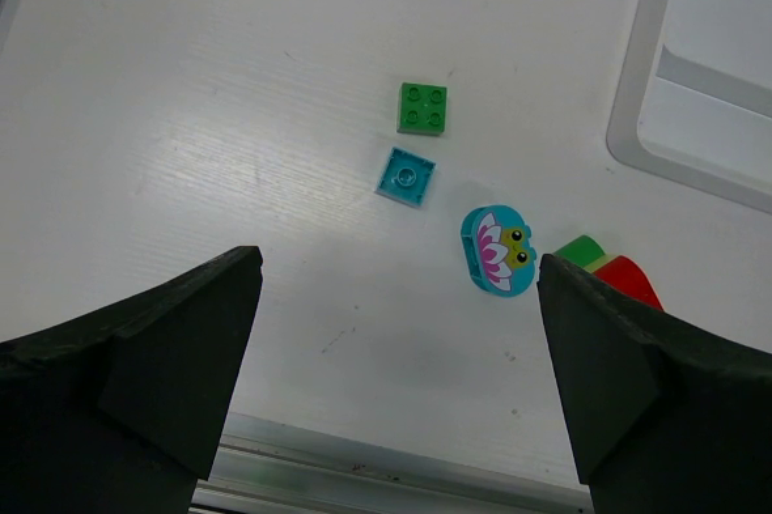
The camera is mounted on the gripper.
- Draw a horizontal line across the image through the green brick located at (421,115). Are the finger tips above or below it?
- Below.
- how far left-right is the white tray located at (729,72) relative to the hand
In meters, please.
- Right 0.239 meters.
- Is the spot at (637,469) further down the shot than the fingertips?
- Yes.
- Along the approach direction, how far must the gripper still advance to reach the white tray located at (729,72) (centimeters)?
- ~24.0 centimeters.
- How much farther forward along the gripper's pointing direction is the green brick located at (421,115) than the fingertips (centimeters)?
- ~19.1 centimeters.
